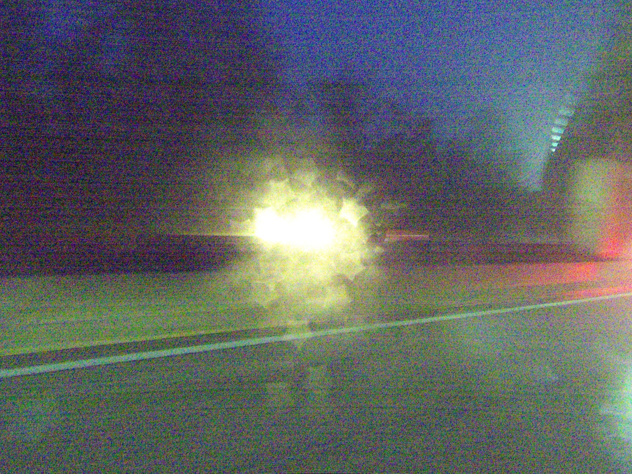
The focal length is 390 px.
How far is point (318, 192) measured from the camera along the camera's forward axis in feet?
163

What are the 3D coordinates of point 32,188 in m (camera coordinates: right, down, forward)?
(-22.94, -3.79, 32.14)

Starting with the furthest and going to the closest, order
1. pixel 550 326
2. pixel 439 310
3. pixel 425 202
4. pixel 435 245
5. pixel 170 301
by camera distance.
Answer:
pixel 425 202 > pixel 435 245 > pixel 439 310 > pixel 550 326 > pixel 170 301

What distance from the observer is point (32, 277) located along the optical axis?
5182 millimetres

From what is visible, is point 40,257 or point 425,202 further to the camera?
point 425,202

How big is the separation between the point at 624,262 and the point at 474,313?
10633 millimetres

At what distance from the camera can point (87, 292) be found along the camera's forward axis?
5468mm

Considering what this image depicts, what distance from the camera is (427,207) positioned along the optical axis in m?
20.6

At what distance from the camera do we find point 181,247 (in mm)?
8235

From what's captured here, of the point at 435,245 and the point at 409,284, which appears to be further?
the point at 435,245

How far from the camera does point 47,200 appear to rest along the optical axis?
3292 centimetres

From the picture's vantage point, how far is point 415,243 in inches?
440

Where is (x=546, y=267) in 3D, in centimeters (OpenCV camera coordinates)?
(686, 87, 1142)

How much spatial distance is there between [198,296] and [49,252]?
9.77 ft

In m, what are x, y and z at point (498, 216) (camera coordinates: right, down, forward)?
(23.73, -2.54, 50.00)

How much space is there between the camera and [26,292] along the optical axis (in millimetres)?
5147

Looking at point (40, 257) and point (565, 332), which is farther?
point (40, 257)

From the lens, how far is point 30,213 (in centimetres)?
2844

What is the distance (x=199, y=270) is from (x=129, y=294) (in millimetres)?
1056

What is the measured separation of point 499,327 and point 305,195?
39143 mm

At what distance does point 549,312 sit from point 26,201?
35.7 metres

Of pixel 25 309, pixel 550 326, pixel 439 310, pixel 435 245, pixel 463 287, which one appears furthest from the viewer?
pixel 435 245

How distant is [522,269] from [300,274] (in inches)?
281
